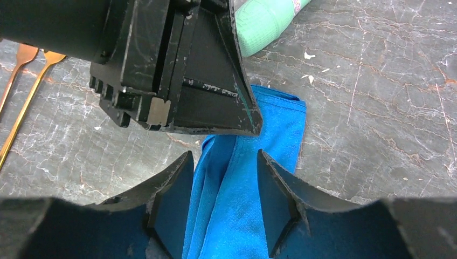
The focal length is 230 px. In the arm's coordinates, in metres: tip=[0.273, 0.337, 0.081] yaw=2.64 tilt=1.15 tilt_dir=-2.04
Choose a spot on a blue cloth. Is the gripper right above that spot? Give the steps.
Blue cloth: pixel (224, 229)
Spot straight below the gripper: (229, 166)
Gap right in the picture ≈ -0.005 m
Gap up in the picture ≈ -0.052 m
Picture right, in the arm's axes = (cos(yaw), sin(yaw)) = (cos(2.64), sin(2.64)) = (-0.877, 0.481)
Picture up, in the arm's axes = (-sin(yaw), cos(yaw)) = (-0.481, -0.877)
Move = gap right × picture right + gap up × picture up = -0.005 × (-0.877, 0.481) + (-0.052) × (-0.481, -0.877) = (0.029, 0.043) m
New position = tip + move = (0.273, 0.337) + (0.029, 0.043) = (0.302, 0.380) m
Distance to move = √(0.029² + 0.043²) = 0.052 m
Lined up (within 0.02 m)? 0.052 ≥ 0.02, so no
